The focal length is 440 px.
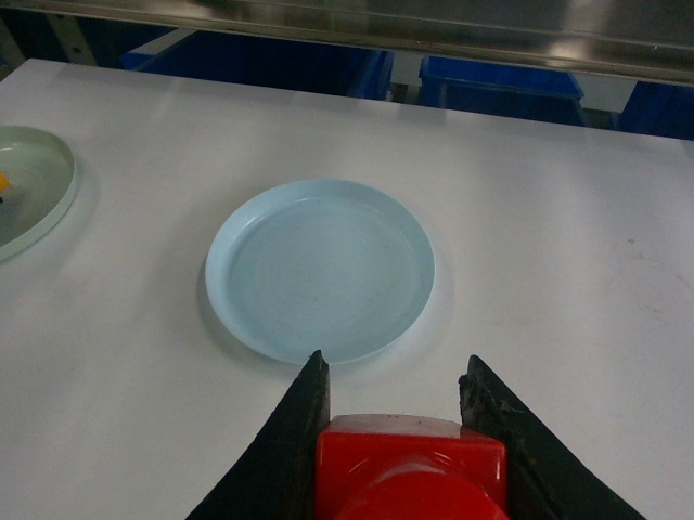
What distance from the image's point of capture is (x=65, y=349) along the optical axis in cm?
32.2

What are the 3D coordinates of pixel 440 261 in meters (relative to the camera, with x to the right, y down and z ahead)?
(0.073, -0.006, 0.377)

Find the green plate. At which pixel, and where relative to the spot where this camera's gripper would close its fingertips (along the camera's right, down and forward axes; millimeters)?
(33, 184), offset (-318, -104, 313)

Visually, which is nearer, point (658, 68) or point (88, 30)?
point (658, 68)

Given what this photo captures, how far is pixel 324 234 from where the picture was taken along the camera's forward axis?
1.269 ft

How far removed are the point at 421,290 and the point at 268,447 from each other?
0.289 metres

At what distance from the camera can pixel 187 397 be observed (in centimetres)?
30.3

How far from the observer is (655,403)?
1.019ft

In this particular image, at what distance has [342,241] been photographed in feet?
1.258

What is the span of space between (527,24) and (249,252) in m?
0.327

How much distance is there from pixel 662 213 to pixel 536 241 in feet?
0.456

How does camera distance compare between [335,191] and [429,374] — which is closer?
[429,374]

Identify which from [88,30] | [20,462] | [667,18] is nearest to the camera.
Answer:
[20,462]

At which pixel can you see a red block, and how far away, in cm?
(411, 467), 7.0 cm

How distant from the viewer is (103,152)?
449mm

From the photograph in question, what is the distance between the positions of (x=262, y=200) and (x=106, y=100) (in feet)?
0.891

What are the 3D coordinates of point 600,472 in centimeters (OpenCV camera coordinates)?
(15.8, 13.3, 28.2)

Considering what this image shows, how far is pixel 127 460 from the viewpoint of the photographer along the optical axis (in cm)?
27.8

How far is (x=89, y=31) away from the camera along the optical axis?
25.09 inches

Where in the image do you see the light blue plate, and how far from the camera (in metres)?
(320, 270), 0.365 metres
